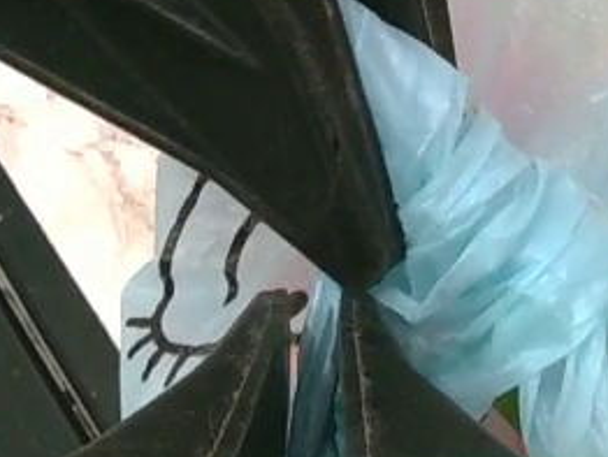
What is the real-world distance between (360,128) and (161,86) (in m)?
0.033

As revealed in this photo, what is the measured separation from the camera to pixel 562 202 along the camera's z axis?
0.437ft

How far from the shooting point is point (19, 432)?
16.50 inches

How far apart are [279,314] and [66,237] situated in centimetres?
31.5

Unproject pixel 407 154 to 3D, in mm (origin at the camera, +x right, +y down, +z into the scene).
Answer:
(15, -11, 129)

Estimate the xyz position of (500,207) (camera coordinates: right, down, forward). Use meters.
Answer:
(0.028, -0.003, 0.130)

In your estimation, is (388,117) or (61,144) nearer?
(388,117)

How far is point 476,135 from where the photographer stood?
0.430 ft

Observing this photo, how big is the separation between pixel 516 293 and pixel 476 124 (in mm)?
25

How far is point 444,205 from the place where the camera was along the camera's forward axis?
5.07 inches

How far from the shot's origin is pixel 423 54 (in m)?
0.127

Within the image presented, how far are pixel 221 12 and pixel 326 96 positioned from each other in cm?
1.7

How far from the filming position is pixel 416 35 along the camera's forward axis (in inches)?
5.01

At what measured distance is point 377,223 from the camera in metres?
0.127

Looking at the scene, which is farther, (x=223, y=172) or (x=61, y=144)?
(x=61, y=144)

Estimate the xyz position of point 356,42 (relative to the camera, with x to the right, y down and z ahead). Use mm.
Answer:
(7, -26, 125)

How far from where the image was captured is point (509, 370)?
133mm

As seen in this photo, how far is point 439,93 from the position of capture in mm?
127

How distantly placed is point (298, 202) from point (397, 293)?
0.064 feet

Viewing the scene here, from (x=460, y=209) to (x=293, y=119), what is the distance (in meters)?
0.028

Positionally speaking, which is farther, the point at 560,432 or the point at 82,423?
the point at 82,423
